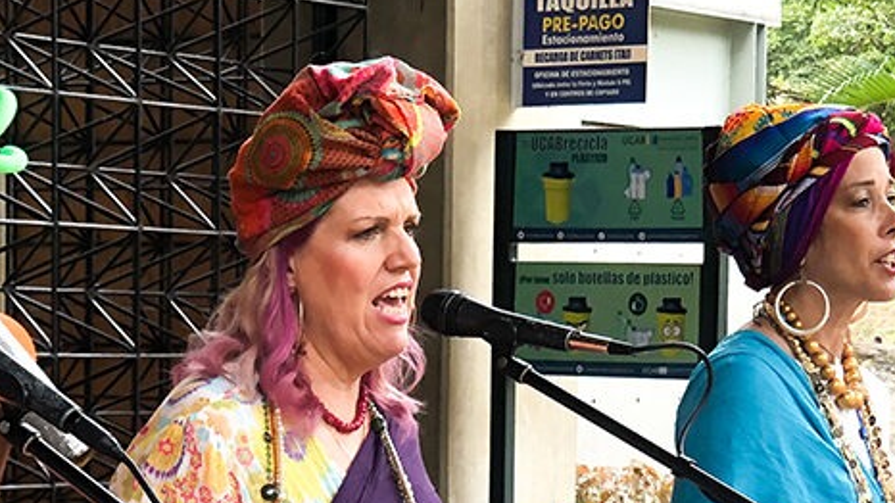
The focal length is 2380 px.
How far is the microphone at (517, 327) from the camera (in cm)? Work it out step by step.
Edge pixels: (427, 295), (635, 354)
Physical size across the line of sight ≈ 24.8 cm
Size in pixels = √((635 - 427)² + (354 - 295)²) = 216 px
Distance = focal length × physical size / size in pixels = 2380 × 24.8 / 216 = 273.3 cm
